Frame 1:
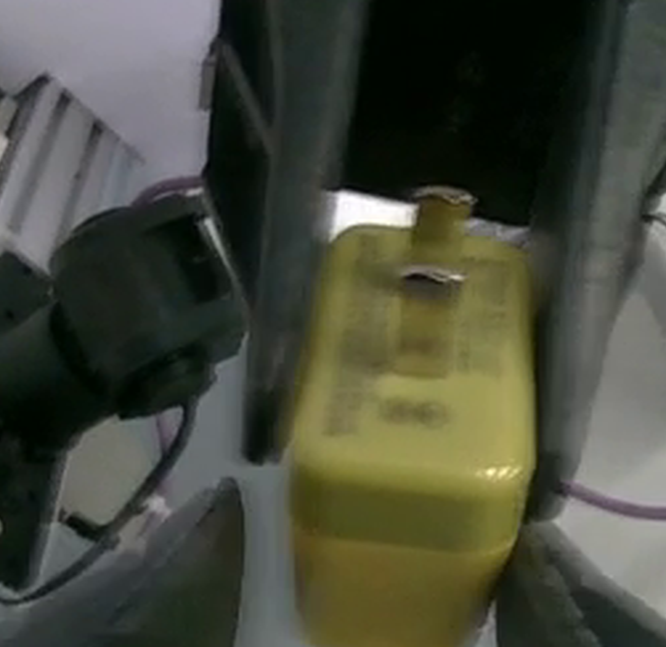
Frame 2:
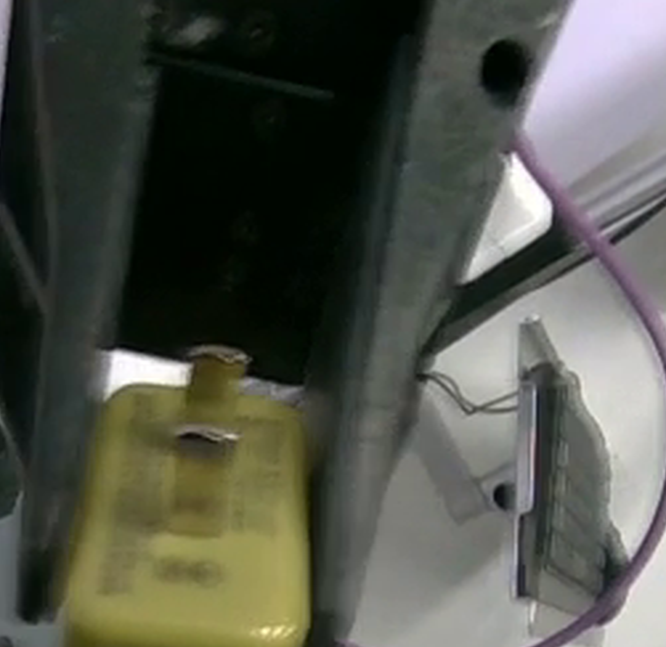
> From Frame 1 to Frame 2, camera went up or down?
up
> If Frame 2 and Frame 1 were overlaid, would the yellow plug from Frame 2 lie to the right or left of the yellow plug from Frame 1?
left
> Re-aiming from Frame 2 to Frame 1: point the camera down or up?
down
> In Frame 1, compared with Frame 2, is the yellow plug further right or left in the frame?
right
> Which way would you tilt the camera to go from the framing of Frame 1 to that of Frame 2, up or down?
up
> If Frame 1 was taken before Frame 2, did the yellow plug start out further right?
yes
